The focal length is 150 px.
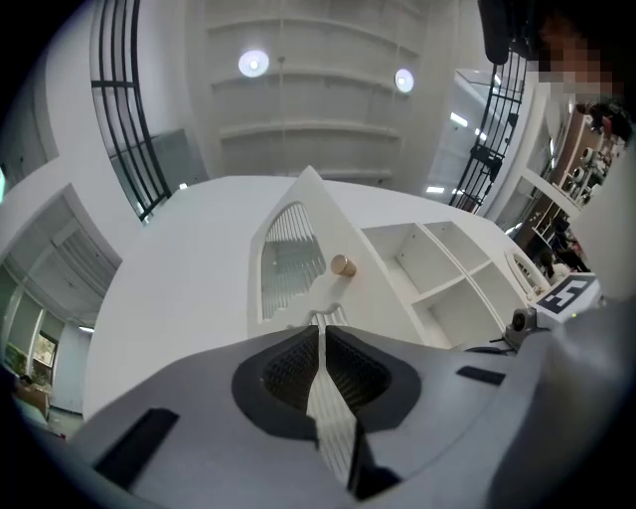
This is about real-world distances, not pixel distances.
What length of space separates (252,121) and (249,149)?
2.322 ft

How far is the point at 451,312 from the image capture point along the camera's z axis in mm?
458

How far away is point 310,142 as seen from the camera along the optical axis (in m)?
3.514

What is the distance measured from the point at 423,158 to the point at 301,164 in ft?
12.771

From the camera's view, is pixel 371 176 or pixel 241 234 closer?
pixel 241 234

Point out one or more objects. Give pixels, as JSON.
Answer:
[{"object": "knob", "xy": [343, 265]}]

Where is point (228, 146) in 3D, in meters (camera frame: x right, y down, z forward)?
(-2.339, -2.677, 2.972)

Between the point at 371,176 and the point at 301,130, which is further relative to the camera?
the point at 371,176

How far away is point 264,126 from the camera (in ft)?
9.609

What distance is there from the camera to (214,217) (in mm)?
996

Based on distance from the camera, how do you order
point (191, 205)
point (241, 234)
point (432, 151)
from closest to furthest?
point (241, 234) → point (191, 205) → point (432, 151)

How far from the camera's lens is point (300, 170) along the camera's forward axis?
4.010m

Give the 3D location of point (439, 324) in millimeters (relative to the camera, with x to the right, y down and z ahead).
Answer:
(516, 314, 513)

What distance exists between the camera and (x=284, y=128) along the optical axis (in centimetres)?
310.1

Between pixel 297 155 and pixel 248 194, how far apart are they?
323.9 cm

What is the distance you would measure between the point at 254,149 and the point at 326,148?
6.361ft

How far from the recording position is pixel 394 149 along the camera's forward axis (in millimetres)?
3986

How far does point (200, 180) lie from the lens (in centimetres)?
247.5
